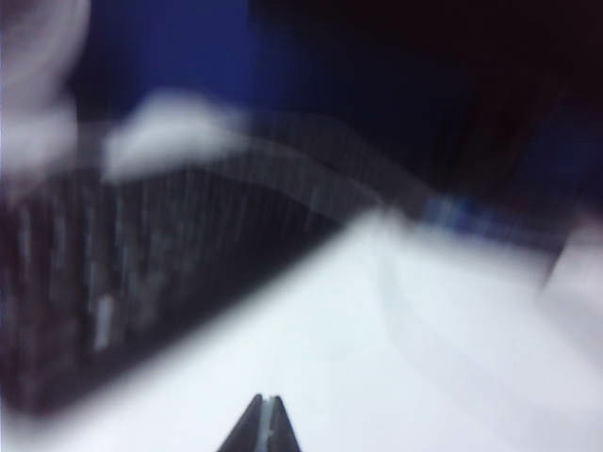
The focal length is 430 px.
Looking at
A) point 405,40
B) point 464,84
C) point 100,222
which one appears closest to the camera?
point 100,222

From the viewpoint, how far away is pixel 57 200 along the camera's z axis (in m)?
0.269

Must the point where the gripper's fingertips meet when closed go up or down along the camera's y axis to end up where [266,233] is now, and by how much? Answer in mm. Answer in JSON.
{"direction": "up", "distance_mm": 34}

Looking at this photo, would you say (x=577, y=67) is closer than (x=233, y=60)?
Yes

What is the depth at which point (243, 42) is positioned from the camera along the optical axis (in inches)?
20.19

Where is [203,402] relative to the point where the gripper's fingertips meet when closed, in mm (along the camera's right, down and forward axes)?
(-42, 48, 115)

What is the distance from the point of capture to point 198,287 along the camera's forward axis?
24.4 cm

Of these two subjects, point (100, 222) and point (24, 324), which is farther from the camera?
point (100, 222)

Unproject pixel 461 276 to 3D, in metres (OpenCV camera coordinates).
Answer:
(0.132, 0.043, 0.374)

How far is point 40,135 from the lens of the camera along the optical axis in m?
0.391

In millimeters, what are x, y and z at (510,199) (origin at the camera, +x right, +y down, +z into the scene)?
(247, -34, 529)

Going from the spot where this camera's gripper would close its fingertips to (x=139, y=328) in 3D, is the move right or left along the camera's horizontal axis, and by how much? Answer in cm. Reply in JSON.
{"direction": "left", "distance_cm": 7.6}

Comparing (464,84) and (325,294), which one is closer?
(325,294)

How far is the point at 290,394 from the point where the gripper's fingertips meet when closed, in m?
0.141

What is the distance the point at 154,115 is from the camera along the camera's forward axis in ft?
1.646

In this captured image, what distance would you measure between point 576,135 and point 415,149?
224 mm

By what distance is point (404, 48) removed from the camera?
415 millimetres

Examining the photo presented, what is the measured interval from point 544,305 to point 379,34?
0.285m

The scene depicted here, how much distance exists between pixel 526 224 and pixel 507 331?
7.79 inches

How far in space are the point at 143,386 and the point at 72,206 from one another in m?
0.128

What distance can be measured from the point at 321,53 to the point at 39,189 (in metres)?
0.365

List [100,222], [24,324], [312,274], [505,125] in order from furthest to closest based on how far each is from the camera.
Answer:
[505,125], [312,274], [100,222], [24,324]

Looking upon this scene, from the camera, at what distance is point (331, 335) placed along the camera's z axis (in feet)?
0.887

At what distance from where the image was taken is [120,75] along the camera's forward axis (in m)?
0.528

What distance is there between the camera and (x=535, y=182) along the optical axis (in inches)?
24.71

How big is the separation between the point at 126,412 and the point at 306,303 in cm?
12.8

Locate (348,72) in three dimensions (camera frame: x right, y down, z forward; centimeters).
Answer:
(4.8, -19.4, 53.6)
